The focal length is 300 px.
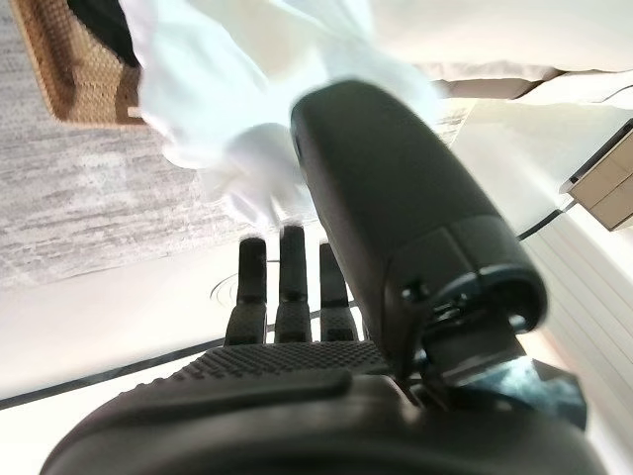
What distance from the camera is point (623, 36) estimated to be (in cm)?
48.2

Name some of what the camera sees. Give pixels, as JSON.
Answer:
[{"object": "basket", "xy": [73, 73]}, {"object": "white garment", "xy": [223, 100]}]
